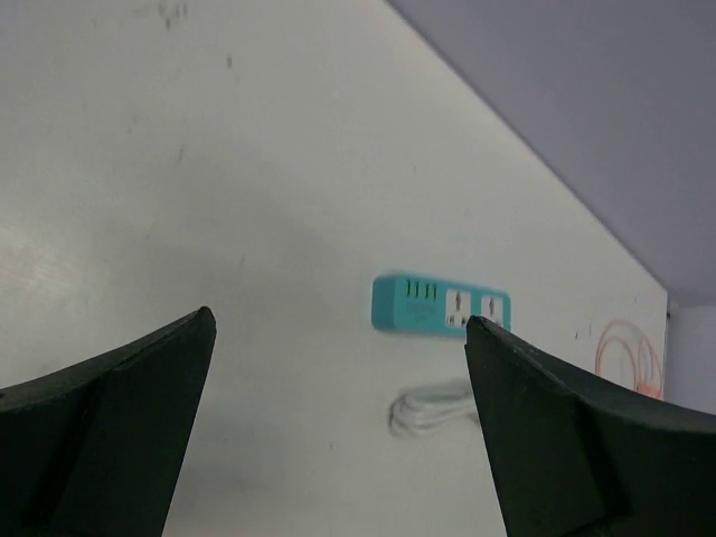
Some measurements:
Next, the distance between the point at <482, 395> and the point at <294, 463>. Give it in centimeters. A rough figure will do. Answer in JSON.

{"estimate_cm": 24}

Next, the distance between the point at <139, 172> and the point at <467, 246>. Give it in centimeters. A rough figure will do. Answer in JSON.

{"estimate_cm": 32}

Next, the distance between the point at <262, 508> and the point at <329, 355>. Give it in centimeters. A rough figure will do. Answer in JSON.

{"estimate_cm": 12}

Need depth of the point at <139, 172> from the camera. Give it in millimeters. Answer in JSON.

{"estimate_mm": 289}

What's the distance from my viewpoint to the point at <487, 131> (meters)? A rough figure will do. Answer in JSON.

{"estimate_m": 0.52}

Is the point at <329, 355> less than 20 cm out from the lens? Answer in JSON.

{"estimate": false}

